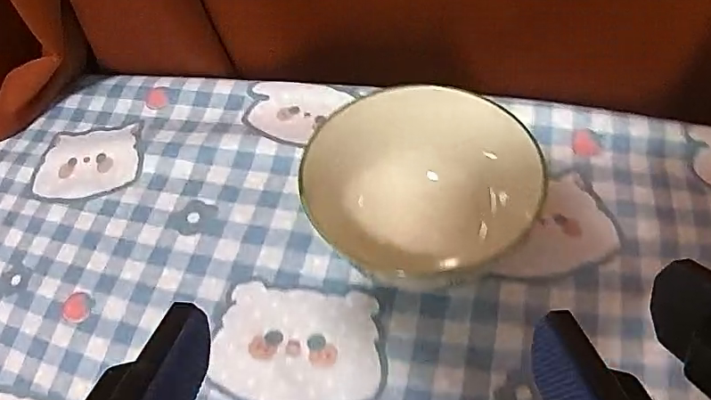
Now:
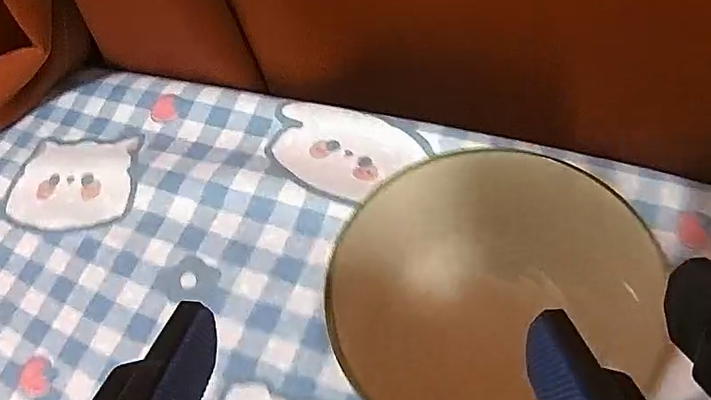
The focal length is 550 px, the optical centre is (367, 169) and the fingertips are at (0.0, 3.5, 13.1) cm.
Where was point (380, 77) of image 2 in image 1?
[328, 55]
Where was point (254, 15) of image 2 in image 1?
[224, 14]
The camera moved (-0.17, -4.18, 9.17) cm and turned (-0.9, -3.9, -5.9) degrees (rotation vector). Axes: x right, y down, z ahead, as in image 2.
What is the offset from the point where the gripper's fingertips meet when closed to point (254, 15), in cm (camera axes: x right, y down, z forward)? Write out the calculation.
Same point in image 1: (224, 14)
Lens distortion: too large to triangulate
Depth by eye ≈ 30.7 cm
Right of the camera ≈ -6.6 cm
Down from the camera ≈ -9.0 cm
Offset = (right, down, depth) - fingertips = (-6.6, -9.0, 30.7) - (0.0, 3.5, 13.1) = (-6.6, -12.5, 17.6) cm
Would closing now pinch that exact spot? no
